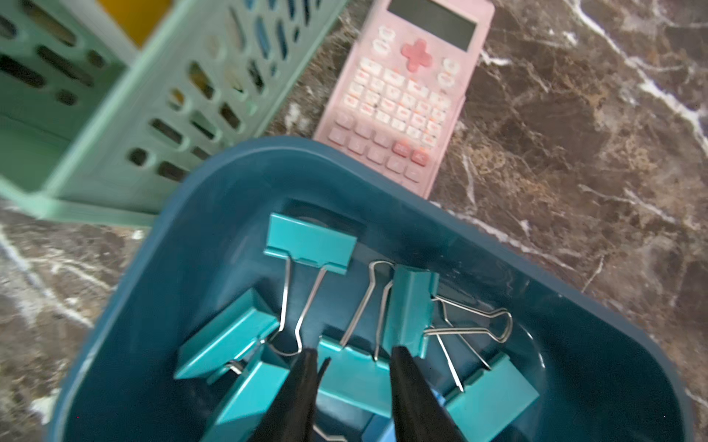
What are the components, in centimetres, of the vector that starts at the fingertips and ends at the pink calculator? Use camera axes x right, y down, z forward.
(2.9, -12.3, 6.4)
